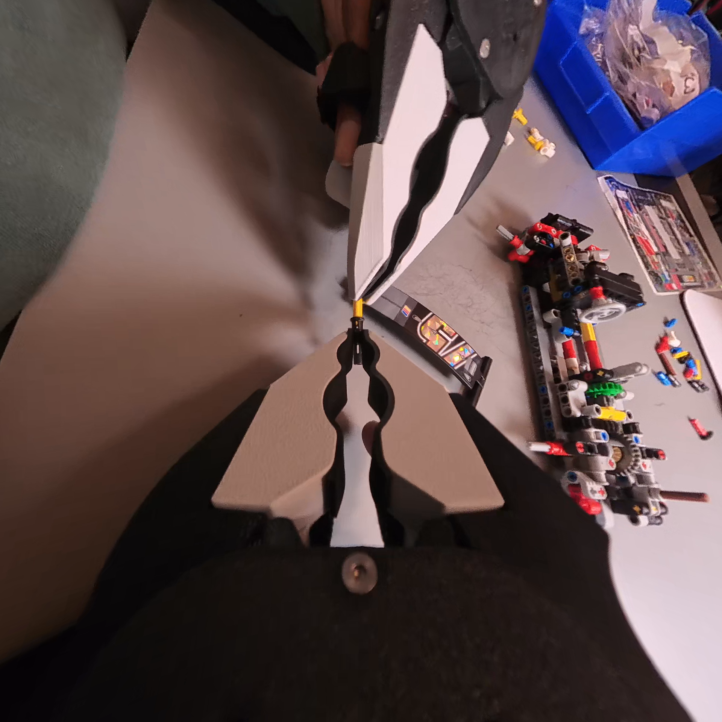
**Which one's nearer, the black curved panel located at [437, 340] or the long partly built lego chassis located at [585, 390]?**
The black curved panel

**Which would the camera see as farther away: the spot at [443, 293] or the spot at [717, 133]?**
The spot at [717, 133]

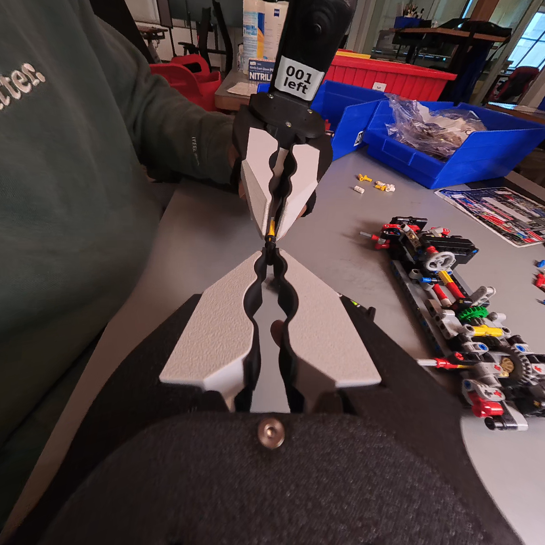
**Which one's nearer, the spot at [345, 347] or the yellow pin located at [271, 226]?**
The spot at [345, 347]

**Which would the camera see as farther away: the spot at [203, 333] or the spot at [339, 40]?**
The spot at [339, 40]

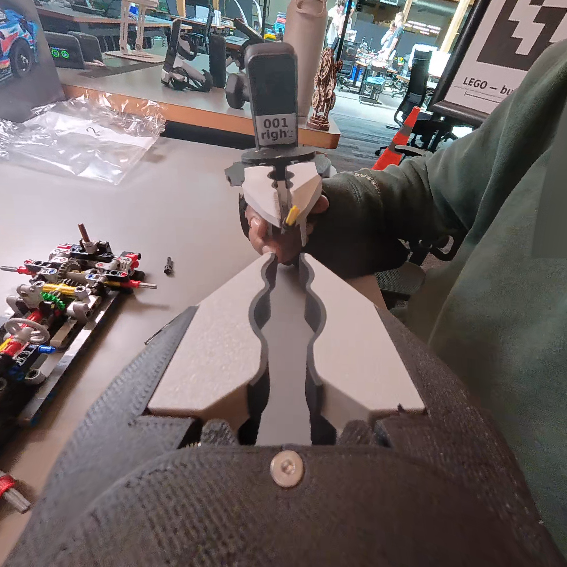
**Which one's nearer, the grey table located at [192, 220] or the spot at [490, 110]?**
The grey table located at [192, 220]

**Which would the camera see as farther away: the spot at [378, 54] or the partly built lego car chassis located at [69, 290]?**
The spot at [378, 54]

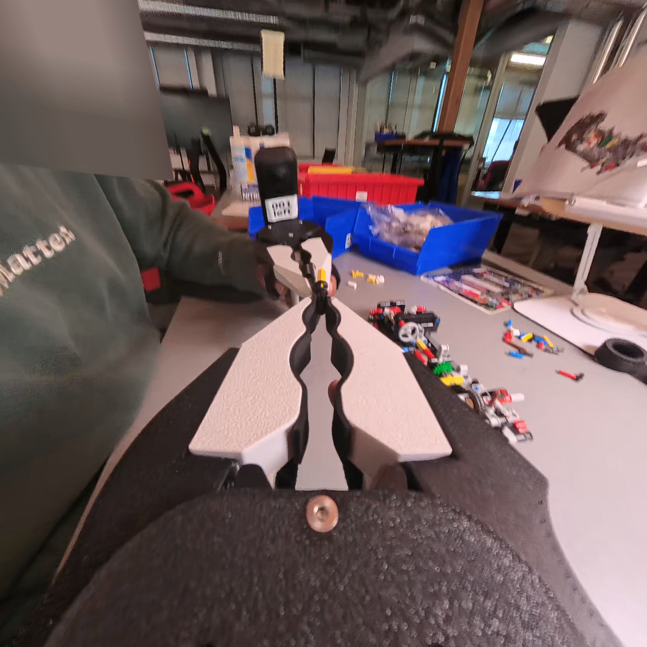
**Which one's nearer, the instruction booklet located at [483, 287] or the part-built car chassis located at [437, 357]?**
The part-built car chassis

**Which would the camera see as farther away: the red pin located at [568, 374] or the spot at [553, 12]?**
The spot at [553, 12]

